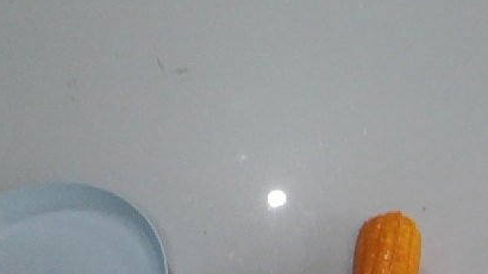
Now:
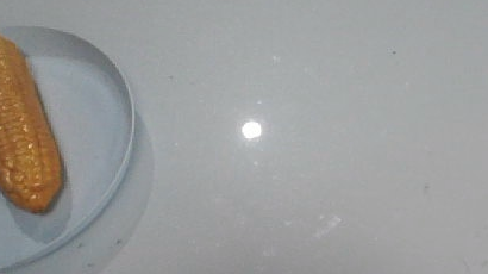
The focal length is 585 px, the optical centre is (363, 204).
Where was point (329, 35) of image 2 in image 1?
[357, 186]
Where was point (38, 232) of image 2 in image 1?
out of view
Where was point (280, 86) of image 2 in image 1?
[308, 241]
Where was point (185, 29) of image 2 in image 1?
[216, 179]
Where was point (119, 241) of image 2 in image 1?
out of view
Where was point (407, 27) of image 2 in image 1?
[434, 180]
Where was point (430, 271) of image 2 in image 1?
out of view
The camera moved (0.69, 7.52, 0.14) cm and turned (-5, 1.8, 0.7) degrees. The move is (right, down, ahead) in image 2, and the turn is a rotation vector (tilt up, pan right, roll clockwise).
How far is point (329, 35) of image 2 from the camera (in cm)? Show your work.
Same point in image 1: (357, 186)
Lens distortion: small
With the camera's turn undone = (357, 186) rotated by (5, -1.8, -0.7) degrees = (338, 135)
Parallax in y = 135 − 35 = 100 px
Pixels from centre = 135 − 204 = -69 px
Depth = (focal length × move down − pixels from centre × move ahead) / parallax = (585 × 7.52 − (-69) × 0.14) / 100 = (4399.2 − (-9.66)) / 100 = 4408.86 / 100 = 44.1 cm
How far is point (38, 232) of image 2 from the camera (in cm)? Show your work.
Same point in image 1: out of view, so can't triangulate
Depth ≈ 37.4 cm
